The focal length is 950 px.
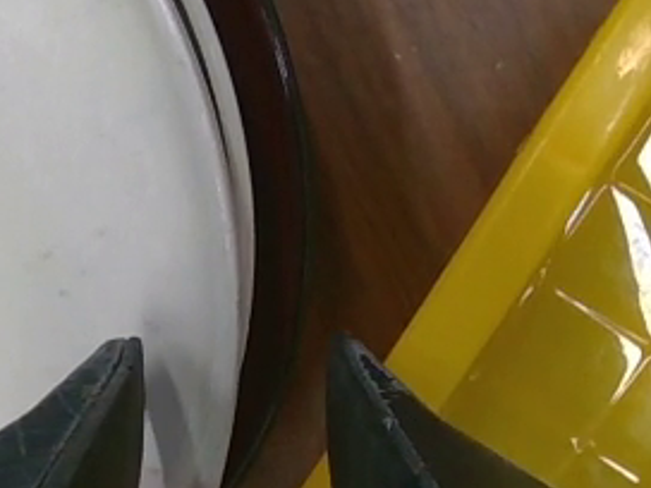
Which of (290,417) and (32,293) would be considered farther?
(290,417)

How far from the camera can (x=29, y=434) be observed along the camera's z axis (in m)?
0.10

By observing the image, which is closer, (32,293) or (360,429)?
(360,429)

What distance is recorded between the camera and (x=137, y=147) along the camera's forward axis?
14.5 centimetres

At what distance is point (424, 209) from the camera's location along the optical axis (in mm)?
213

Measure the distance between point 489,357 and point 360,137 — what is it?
5.6cm

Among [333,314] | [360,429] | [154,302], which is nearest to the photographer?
[360,429]

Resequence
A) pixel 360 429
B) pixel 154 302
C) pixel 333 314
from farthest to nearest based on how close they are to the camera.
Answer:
pixel 333 314 → pixel 154 302 → pixel 360 429

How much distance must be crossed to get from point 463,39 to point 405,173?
31 mm

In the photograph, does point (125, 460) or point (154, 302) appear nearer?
point (125, 460)

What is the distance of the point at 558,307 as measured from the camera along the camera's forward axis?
208mm

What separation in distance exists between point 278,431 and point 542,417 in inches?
2.37

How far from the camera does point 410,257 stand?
0.704 ft

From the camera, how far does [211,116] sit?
14.1 cm

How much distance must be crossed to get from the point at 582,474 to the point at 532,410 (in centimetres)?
1.8

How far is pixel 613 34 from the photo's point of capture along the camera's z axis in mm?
144

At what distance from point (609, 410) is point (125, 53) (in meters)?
0.13

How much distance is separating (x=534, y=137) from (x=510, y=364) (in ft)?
0.25

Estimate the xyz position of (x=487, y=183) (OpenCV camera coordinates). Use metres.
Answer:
(0.035, -0.013, 0.210)

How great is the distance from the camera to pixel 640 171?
7.98 inches

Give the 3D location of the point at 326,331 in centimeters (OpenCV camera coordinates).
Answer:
(0.0, 2.0, 21.9)

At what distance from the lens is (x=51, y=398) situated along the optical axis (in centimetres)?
11.0

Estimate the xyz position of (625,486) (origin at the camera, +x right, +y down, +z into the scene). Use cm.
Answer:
(6.5, 5.3, 21.1)
